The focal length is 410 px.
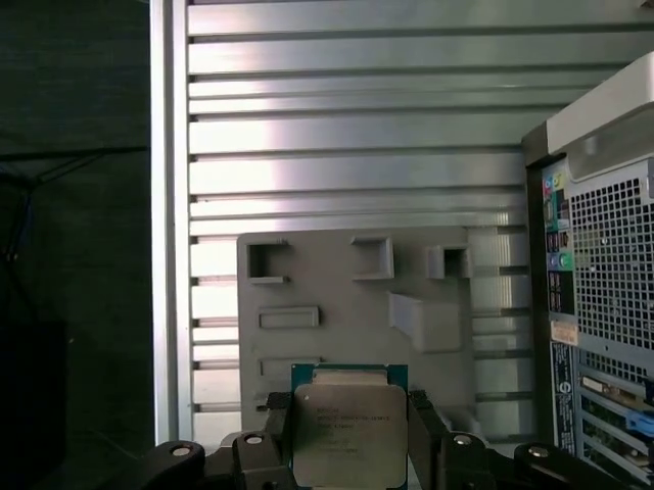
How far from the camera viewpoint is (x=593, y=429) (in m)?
0.339

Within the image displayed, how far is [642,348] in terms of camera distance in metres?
0.259

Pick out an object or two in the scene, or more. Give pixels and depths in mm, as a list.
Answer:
- cpu (347, 434): 151 mm
- grey fixture (347, 296): 380 mm

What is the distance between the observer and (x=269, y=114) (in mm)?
398

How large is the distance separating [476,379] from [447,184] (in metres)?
0.189

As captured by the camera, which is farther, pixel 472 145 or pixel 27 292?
pixel 27 292

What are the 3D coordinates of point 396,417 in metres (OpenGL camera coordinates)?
(0.027, -0.063, -0.150)

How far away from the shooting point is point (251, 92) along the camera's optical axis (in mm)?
397

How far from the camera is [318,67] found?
0.398 m

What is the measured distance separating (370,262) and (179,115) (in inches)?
9.24

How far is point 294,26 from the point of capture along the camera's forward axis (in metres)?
0.400

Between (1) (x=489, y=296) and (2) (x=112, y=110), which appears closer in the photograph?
(1) (x=489, y=296)

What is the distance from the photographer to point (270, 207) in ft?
1.286

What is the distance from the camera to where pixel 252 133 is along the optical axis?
1.295 ft

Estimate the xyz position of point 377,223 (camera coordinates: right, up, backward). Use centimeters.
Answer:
(5.1, 2.5, -39.1)

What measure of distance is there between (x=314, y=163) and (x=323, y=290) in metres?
0.122

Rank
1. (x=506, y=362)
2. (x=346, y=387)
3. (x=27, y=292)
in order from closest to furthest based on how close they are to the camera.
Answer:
(x=346, y=387) → (x=506, y=362) → (x=27, y=292)

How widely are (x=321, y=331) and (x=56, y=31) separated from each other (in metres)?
1.459
